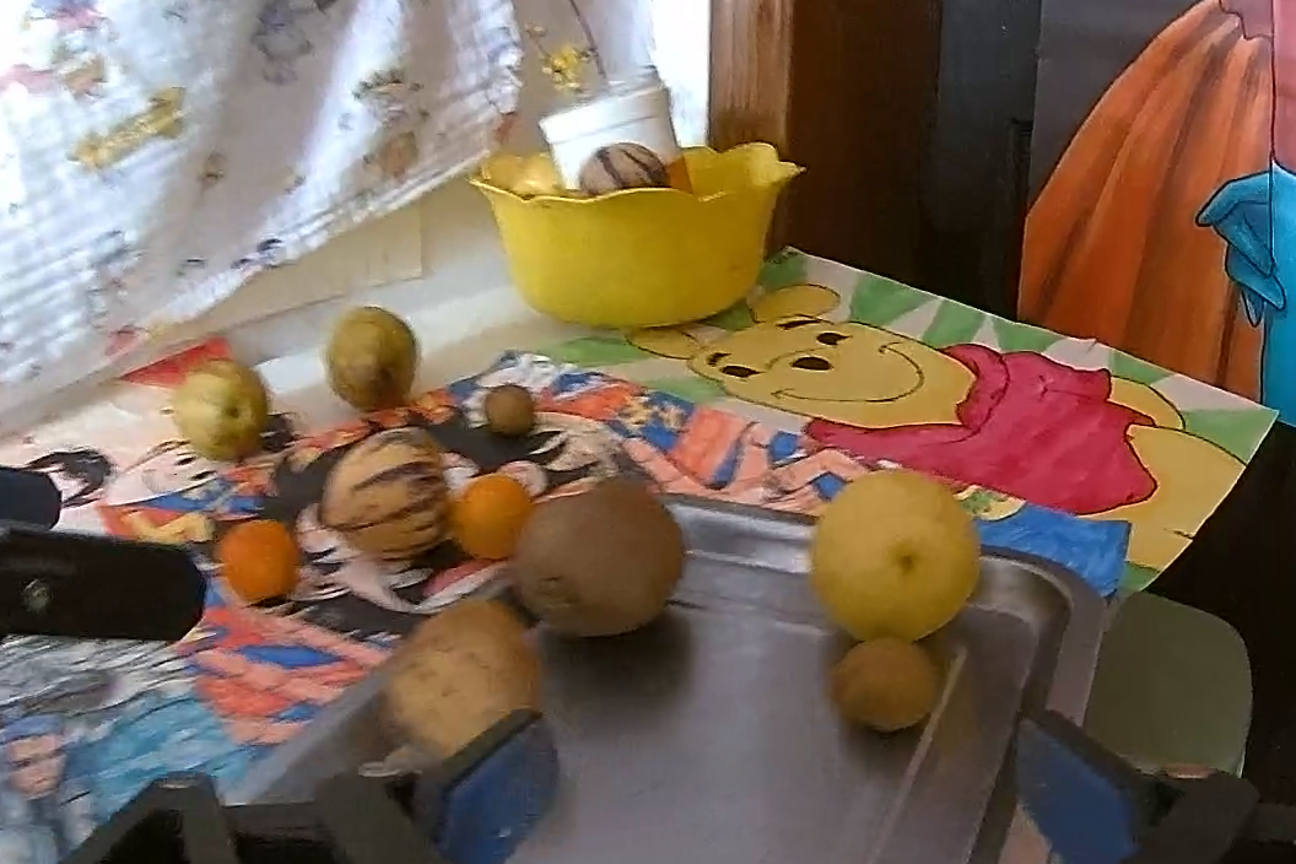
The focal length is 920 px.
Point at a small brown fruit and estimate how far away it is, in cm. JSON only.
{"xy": [887, 680], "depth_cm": 25.4}
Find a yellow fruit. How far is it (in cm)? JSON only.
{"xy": [895, 552], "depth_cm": 26.5}
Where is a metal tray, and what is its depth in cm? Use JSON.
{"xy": [724, 825], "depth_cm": 23.1}
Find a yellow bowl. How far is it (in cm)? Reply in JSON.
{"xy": [628, 259], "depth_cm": 51.0}
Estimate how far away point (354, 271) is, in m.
0.56
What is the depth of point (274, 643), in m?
0.29
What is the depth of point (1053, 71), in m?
0.70
